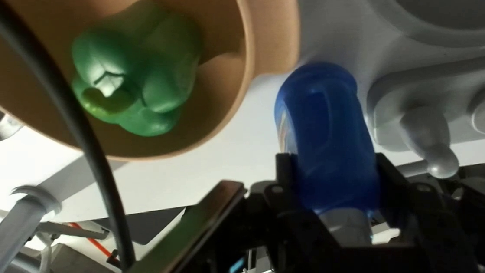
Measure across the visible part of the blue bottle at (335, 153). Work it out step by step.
Actual size ≈ 3.8 cm
Edge pixels: (297, 164), (372, 144)
Apparent size = sqrt((372 - 297)^2 + (164 - 144)^2) = 78 px
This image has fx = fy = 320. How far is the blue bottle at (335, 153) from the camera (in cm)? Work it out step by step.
Depth = focal length * actual size / apparent size = 320 * 3.8 / 78 = 15.6 cm
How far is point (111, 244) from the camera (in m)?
1.85
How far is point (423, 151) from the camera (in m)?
0.18
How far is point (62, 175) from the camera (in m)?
0.28
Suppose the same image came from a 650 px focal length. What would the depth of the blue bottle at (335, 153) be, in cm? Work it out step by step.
Depth = focal length * actual size / apparent size = 650 * 3.8 / 78 = 31.7 cm
